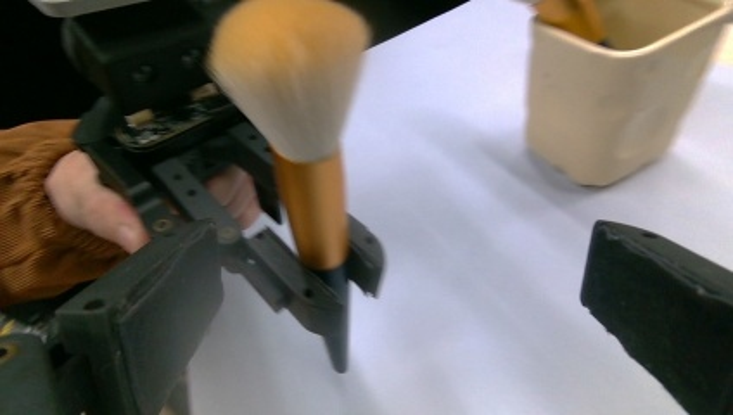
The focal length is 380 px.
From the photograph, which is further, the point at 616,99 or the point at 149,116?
the point at 616,99

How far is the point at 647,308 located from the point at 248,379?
0.779 ft

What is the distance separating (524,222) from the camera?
27.0 centimetres

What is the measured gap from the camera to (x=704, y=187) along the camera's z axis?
0.821ft

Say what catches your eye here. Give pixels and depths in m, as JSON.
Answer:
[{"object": "ferrule", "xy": [318, 234], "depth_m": 0.112}]

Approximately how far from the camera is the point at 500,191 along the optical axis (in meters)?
0.294

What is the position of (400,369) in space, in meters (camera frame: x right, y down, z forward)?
(0.021, 0.098, 0.225)

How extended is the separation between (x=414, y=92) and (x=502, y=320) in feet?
0.887

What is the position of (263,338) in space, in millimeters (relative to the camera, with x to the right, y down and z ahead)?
(-72, 92, 262)

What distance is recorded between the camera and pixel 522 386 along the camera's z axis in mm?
203

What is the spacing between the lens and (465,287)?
0.815ft

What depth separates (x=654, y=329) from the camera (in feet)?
0.230

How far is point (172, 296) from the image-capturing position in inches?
2.67

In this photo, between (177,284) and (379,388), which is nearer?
(177,284)

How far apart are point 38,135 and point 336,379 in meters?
0.233

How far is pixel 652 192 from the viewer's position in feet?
0.846

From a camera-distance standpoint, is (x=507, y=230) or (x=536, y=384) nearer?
(x=536, y=384)

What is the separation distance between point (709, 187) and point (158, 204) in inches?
12.81
